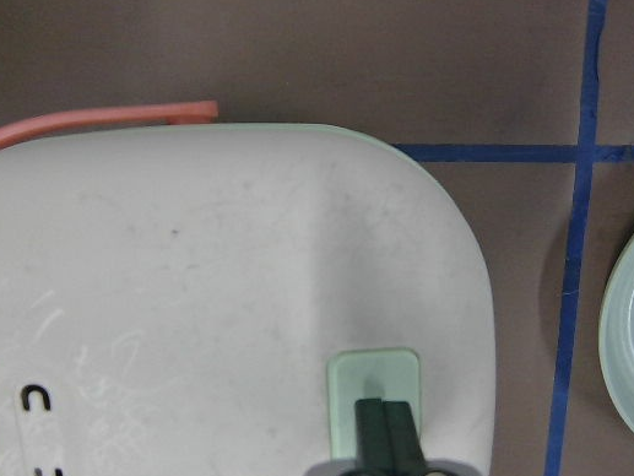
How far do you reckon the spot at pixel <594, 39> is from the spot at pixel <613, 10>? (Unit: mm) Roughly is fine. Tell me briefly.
Roughly 18 millimetres in a straight line.

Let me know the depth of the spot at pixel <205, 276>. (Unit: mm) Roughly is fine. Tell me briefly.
About 151 millimetres.

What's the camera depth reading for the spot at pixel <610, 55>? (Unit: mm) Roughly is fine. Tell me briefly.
Around 306 millimetres.

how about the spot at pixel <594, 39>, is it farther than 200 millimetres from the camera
Yes.

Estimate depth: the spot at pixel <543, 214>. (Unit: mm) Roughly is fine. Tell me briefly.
Maybe 329 millimetres.

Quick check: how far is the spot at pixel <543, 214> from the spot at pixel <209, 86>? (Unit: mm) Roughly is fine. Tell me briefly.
Around 207 millimetres.

